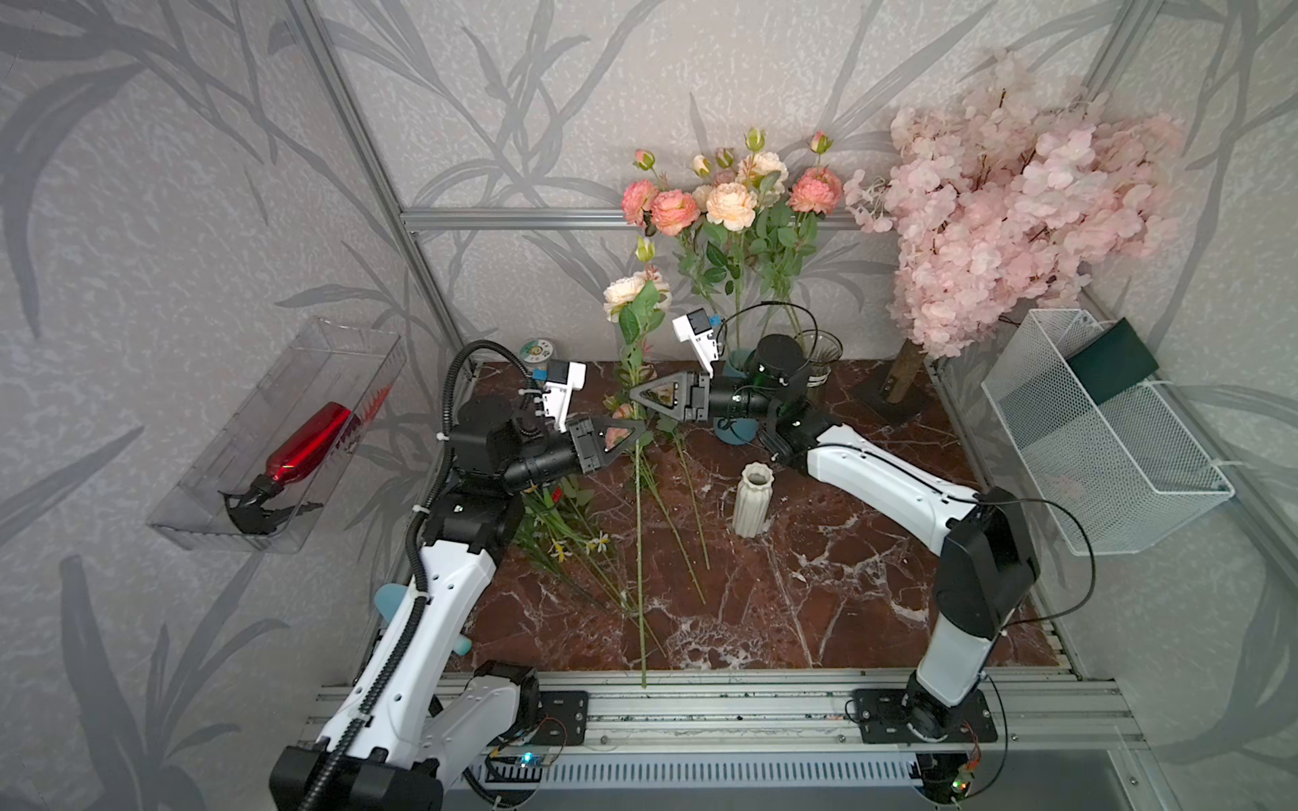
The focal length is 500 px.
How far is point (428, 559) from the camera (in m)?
0.483
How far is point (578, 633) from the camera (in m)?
0.834
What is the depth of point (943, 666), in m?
0.604
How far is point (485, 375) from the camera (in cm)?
122.3
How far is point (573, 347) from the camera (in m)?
1.247
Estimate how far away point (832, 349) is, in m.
0.989
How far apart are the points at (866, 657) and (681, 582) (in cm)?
32.6
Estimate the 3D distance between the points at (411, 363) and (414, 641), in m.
0.760
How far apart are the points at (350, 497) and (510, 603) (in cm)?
33.0
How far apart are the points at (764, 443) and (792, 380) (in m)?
0.098
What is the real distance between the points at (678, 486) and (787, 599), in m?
0.297
